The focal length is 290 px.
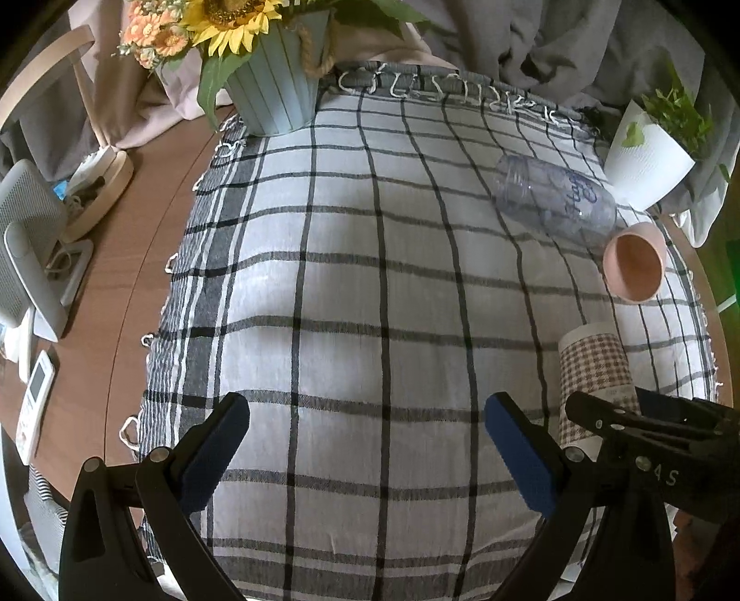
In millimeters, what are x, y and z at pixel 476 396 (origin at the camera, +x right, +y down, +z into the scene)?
(73, 65, 176)

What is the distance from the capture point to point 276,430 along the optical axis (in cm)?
16.3

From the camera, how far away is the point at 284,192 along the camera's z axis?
0.252 m

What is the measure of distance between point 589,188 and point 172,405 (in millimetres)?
390

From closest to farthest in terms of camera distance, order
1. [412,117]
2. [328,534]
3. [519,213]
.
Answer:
[328,534] → [519,213] → [412,117]

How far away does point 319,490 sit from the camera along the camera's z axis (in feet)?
0.483

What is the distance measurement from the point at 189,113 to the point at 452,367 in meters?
0.569

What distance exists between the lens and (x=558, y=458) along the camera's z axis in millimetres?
59

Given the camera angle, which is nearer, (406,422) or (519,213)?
(406,422)

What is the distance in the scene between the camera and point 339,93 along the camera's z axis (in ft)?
1.162

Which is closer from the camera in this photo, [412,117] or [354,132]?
[354,132]

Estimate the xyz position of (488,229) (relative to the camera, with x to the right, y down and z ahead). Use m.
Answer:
(0.107, -0.066, 0.239)

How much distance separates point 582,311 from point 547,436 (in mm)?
197

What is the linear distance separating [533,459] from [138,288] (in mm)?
319

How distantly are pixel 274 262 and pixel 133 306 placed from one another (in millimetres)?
156

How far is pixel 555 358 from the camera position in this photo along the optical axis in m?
0.188

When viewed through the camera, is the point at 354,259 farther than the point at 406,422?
Yes

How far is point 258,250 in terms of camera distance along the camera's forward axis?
0.719ft

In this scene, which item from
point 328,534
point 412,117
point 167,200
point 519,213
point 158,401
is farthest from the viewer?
point 412,117

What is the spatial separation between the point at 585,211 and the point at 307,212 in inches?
9.84

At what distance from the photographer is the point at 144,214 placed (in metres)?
0.257

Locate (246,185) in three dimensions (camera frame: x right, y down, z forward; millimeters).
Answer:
(-127, -121, 259)

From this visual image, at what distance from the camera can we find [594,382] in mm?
144
